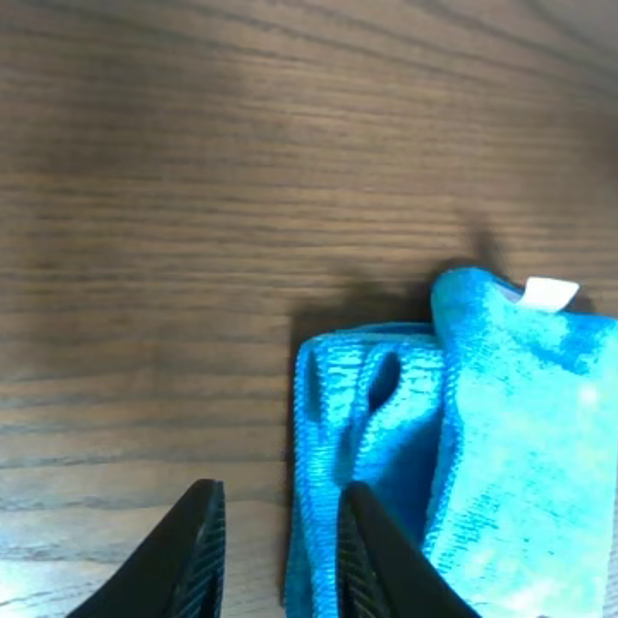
Question: From the wrist camera's view, if the gripper slides right, is it moving away from or toward the small white tag at x=550, y=292?
Answer: toward

Question: Hit the cloth at x=466, y=418 from its right side, as seen in the image: would it move toward the picture's middle?
Answer: yes

Question: Would the part of the cloth at x=466, y=418 survive a crop that discards the right half of the image?
Answer: no

